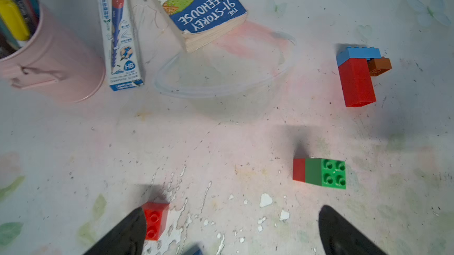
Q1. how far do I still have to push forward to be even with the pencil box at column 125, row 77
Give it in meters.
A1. 0.208 meters

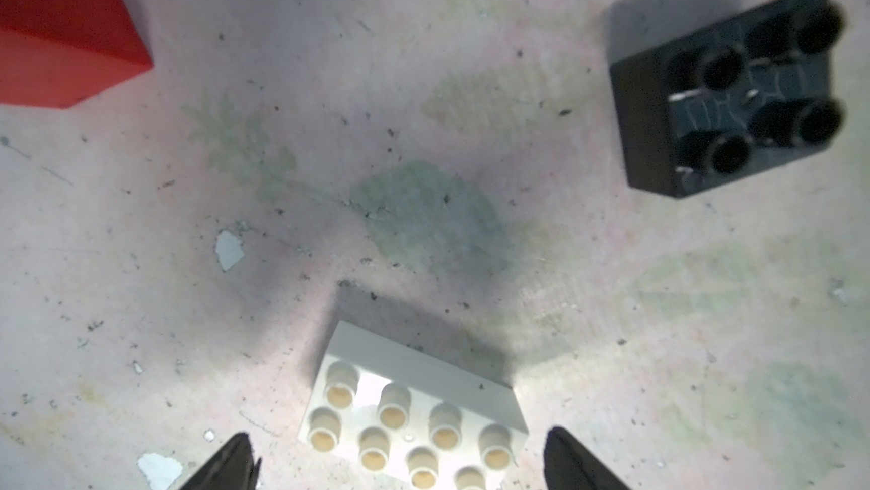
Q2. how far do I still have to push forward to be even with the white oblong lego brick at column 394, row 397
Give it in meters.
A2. 0.006 meters

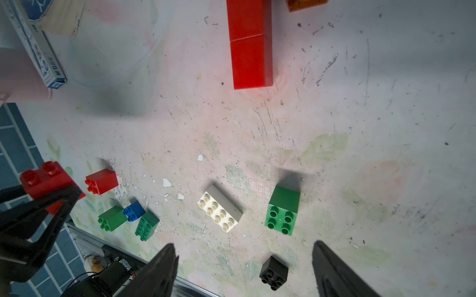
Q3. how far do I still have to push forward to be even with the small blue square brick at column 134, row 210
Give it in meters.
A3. 0.198 meters

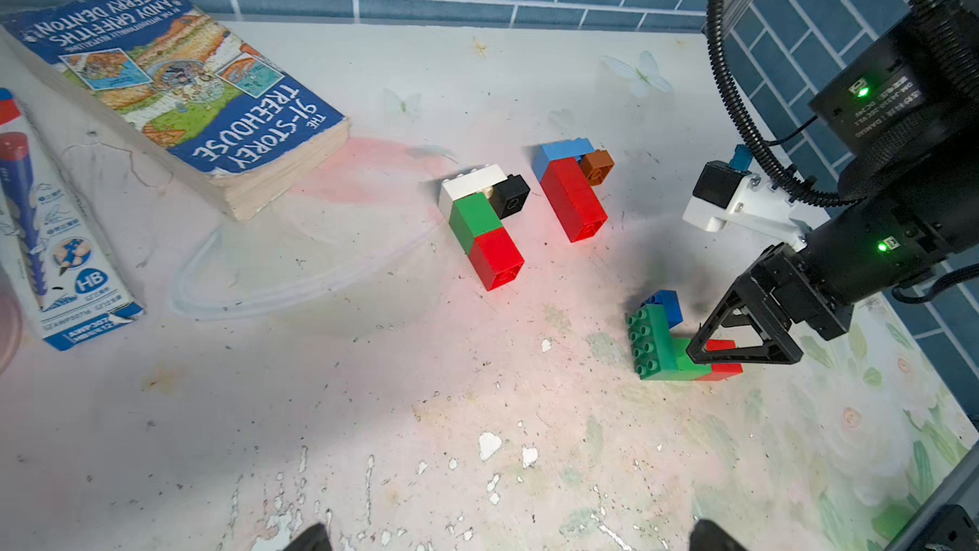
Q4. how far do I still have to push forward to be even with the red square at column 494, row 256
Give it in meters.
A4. 0.249 meters

